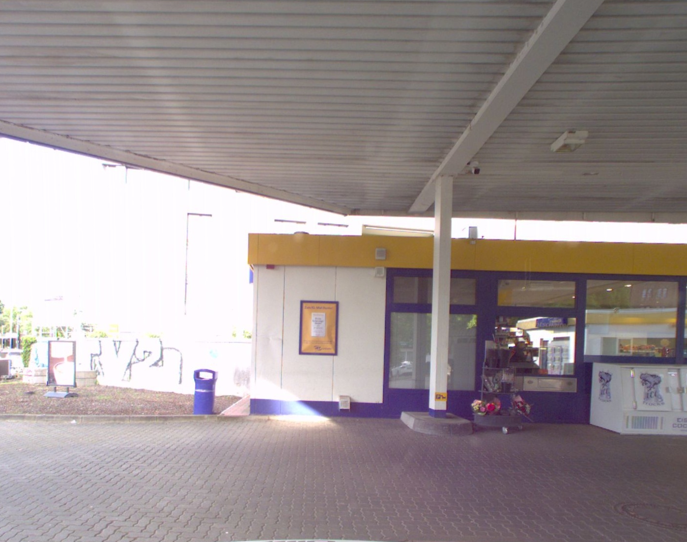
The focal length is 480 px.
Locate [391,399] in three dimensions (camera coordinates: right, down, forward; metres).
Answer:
(0.92, 2.48, 9.21)

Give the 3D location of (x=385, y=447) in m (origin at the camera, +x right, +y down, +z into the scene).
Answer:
(0.60, 2.55, 6.80)

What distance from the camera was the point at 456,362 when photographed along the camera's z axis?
9.50 m

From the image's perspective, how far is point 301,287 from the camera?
942cm

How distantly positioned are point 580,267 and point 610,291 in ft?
9.38

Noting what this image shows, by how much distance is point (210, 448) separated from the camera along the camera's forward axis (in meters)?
6.45

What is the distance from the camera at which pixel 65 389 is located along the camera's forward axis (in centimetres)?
1453

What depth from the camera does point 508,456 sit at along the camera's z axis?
6.51 meters

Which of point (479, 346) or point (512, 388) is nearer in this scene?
point (512, 388)

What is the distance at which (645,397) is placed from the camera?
861 cm

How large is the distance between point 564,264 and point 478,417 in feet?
11.6

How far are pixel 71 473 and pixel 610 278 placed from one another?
32.4 feet

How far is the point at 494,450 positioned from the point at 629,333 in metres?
10.0

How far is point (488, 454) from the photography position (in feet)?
21.6

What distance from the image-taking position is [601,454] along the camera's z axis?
688cm

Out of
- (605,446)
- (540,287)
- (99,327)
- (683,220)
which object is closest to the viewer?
(605,446)

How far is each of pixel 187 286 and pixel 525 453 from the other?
35967 millimetres

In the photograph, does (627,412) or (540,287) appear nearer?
(627,412)

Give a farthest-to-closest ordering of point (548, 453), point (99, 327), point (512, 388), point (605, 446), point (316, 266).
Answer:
point (99, 327)
point (316, 266)
point (512, 388)
point (605, 446)
point (548, 453)

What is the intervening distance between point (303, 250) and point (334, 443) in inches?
156

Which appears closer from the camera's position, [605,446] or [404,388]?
[605,446]

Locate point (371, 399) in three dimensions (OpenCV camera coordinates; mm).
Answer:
(536, 2477, 9181)

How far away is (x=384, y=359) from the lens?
931 cm
